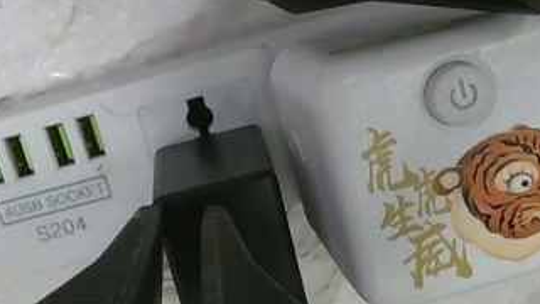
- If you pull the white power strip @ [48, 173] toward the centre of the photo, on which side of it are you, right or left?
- right
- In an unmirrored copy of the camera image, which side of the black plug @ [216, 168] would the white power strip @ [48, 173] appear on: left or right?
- left
